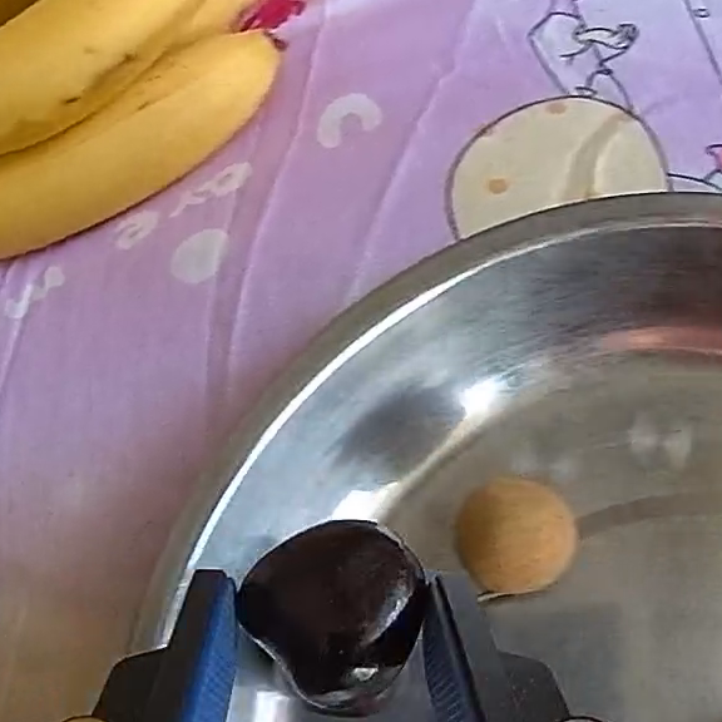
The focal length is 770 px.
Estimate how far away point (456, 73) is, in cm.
22.2
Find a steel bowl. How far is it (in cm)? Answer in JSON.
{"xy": [631, 351], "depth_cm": 17.5}
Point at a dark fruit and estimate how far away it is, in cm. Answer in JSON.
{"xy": [339, 601], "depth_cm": 11.5}
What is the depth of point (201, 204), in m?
0.229
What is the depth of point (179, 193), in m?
0.237
